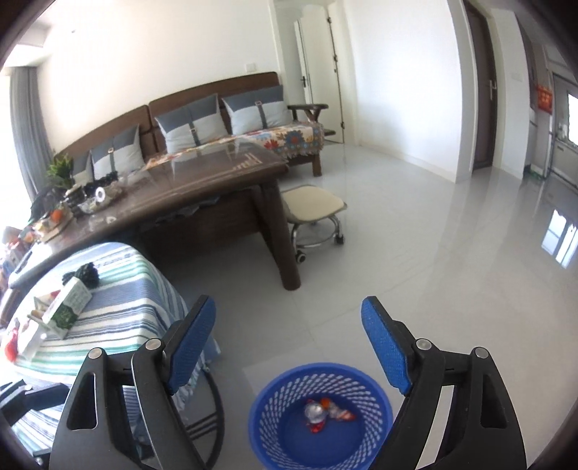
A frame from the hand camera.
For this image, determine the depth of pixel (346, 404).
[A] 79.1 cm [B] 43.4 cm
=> B
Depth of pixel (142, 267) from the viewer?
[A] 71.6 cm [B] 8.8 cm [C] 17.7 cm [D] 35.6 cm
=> D
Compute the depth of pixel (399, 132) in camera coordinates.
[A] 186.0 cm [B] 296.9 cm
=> A
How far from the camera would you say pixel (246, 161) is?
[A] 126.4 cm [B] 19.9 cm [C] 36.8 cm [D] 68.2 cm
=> D
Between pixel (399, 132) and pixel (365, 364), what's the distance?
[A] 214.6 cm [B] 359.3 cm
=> A
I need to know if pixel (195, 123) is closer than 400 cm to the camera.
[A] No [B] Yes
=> B
